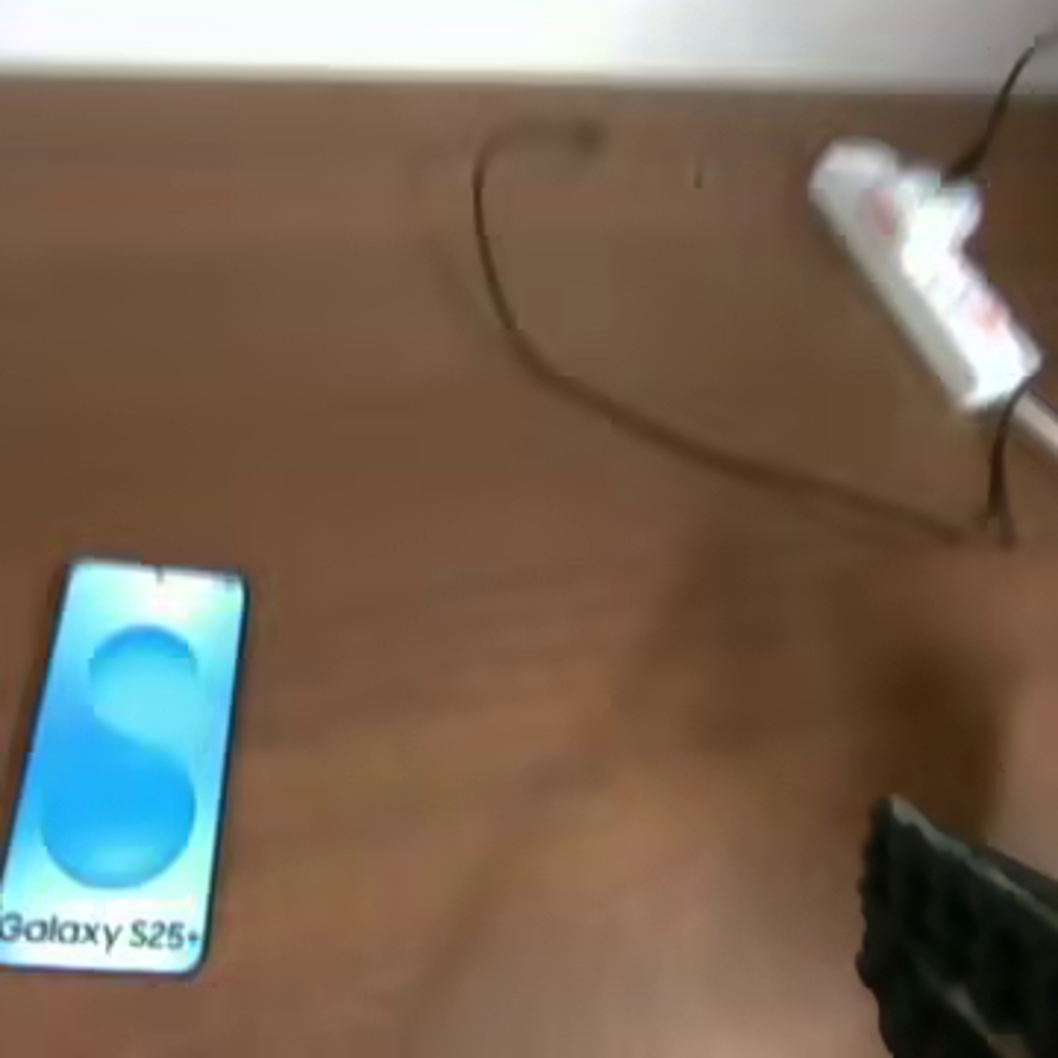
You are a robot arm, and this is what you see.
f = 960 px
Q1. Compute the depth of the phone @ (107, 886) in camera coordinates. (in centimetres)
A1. 33.9 centimetres

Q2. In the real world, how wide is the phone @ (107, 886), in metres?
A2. 0.073 metres

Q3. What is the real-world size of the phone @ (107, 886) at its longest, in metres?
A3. 0.155 metres

